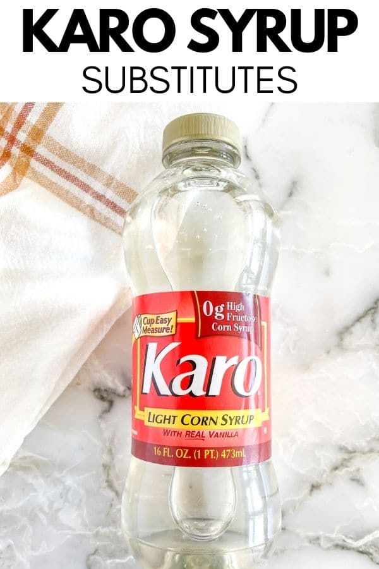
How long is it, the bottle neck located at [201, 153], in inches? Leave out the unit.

1.4

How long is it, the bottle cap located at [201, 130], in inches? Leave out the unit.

1.3

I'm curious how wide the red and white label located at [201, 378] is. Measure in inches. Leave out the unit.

2.2

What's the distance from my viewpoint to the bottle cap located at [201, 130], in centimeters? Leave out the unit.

35.5

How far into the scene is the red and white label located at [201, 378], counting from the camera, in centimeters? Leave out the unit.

34.2

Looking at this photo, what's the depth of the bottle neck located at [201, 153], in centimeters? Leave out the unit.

37.6

